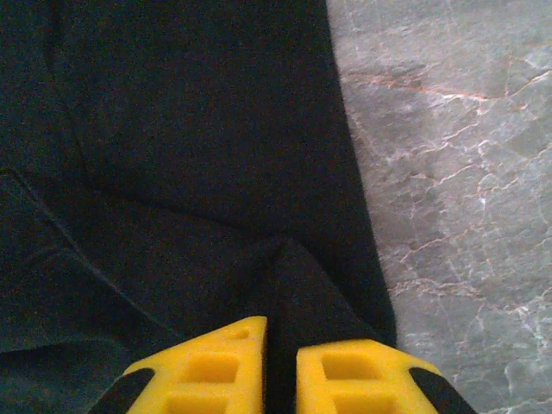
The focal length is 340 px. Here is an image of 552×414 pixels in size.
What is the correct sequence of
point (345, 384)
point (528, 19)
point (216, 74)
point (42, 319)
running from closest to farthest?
1. point (345, 384)
2. point (528, 19)
3. point (216, 74)
4. point (42, 319)

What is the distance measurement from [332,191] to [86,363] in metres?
0.16

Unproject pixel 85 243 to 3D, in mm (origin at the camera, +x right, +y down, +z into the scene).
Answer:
(-86, 17, 148)

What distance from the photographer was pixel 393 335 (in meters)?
0.13

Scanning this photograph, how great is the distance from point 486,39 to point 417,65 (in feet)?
0.06

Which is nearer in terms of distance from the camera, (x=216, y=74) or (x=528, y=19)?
(x=528, y=19)

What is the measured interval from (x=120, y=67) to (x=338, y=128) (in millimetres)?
86

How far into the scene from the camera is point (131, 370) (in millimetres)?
63

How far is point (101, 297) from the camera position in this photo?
0.16m

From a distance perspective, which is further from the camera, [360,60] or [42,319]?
[42,319]

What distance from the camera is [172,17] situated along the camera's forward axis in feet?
0.38

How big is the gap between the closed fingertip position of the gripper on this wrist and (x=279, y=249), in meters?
0.03

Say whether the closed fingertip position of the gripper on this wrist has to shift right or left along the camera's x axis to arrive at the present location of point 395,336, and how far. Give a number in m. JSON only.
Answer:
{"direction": "right", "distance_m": 0.044}

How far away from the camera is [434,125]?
0.349 ft

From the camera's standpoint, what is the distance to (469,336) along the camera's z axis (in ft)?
0.40

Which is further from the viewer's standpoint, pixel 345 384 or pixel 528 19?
pixel 528 19

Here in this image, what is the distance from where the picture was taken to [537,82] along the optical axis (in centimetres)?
9.6

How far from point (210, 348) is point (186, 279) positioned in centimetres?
7.0

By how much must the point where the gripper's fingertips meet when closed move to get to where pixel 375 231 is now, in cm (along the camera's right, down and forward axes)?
(3.4, -2.5, 2.8)

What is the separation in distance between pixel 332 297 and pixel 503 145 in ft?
0.23

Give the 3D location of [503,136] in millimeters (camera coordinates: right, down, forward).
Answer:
(69, -21, 102)

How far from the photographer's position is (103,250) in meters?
0.15

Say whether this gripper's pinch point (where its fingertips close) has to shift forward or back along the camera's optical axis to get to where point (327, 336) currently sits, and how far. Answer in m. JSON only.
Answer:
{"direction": "back", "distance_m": 0.017}

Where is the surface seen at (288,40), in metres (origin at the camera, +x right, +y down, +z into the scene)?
(0.003, -0.054, 0.110)

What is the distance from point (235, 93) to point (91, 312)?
0.13 meters

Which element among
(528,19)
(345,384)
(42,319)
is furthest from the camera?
(42,319)

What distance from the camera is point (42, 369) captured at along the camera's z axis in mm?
178
